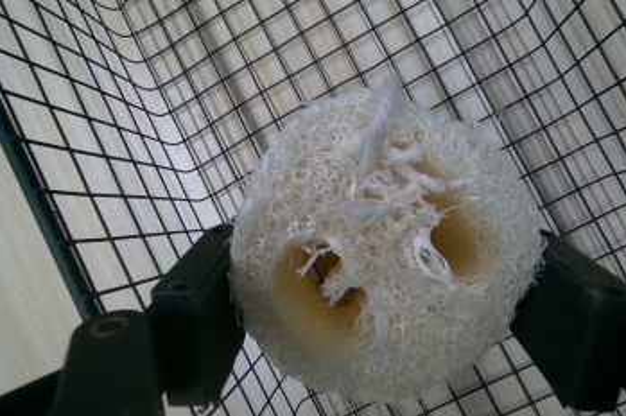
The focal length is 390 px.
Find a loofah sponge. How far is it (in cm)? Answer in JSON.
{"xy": [386, 241], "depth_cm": 6.5}
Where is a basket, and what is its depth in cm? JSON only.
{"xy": [142, 92], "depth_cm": 16.8}
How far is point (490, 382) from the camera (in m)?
0.15
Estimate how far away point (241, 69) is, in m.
0.16
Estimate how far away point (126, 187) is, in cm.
16.9
